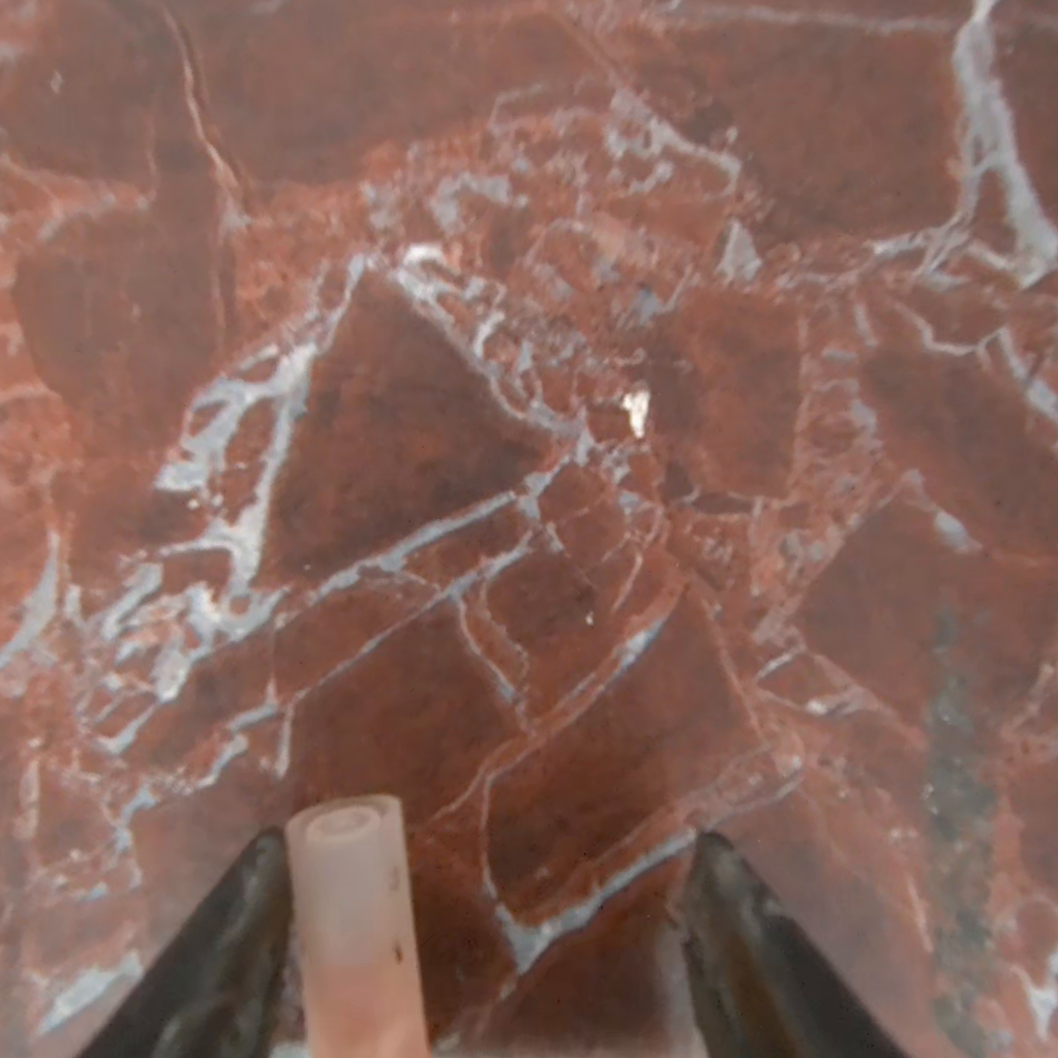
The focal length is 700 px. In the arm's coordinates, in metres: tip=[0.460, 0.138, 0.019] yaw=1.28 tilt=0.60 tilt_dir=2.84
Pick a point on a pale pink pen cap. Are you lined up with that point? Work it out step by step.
Pale pink pen cap: at (343, 837)
Where the gripper would land if lowered vertically: (471, 843)
Gap right in the picture ≈ -0.018 m
Gap up in the picture ≈ 0.003 m
Picture right, in the arm's axes = (cos(yaw), sin(yaw)) = (cos(1.28), sin(1.28)) = (0.287, 0.958)
Picture up, in the arm's axes = (-sin(yaw), cos(yaw)) = (-0.958, 0.287)
Move = gap right · picture right + gap up · picture up = -0.018 · (0.287, 0.958) + 0.003 · (-0.958, 0.287) = (-0.008, -0.016) m
Target = tip + move = (0.460, 0.138) + (-0.008, -0.016) = (0.452, 0.122) m
Length of the move = √((-0.008)² + (-0.016)²) = 0.018 m
Lined up (within 0.02 m)? 0.018 < 0.02, so yes
